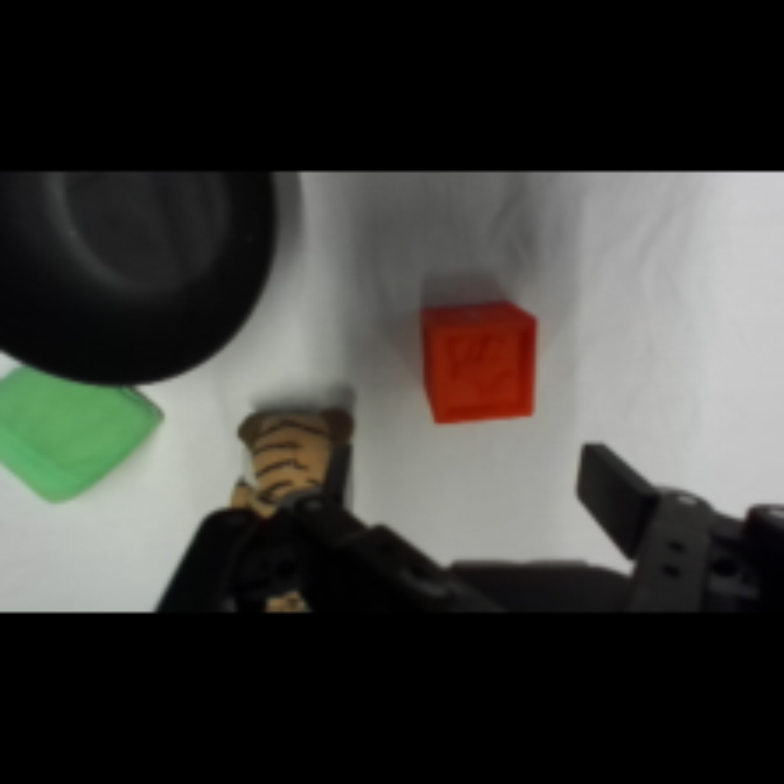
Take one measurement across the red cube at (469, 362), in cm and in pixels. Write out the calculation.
True size: about 5.8 cm
Edge pixels: (425, 362), (533, 362)
Size in the image = 533 - 425 = 108 px
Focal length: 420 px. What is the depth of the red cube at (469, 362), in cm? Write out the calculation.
Depth = focal length * true size / size in the image = 420 * 5.8 / 108 = 22.6 cm
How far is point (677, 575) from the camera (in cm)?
7.6
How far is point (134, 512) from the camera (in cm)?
31.6
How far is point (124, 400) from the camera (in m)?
0.27
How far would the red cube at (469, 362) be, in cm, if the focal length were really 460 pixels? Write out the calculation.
Depth = focal length * true size / size in the image = 460 * 5.8 / 108 = 24.7 cm
